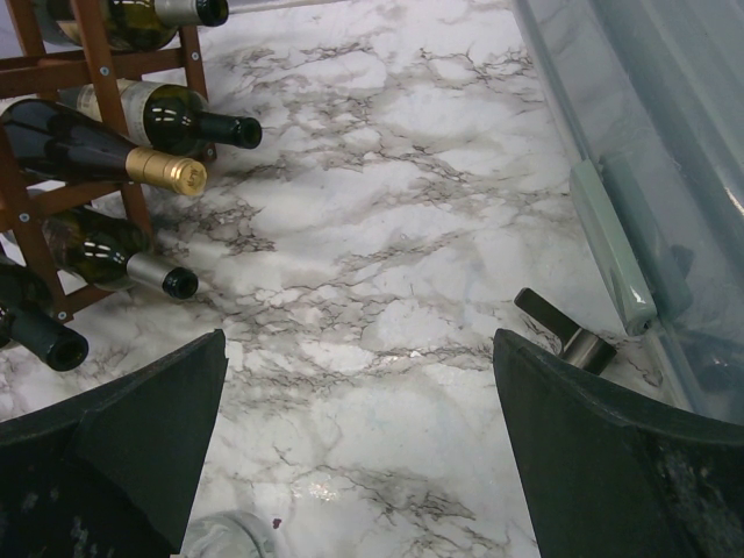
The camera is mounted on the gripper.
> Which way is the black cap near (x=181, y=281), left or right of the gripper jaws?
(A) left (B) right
A
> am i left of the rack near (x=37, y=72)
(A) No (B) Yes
A
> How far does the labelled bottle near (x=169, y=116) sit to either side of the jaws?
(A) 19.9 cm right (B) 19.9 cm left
B
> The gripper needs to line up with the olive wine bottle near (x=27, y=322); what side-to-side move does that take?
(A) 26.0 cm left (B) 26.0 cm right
A
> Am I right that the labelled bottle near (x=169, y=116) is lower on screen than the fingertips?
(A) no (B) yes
A
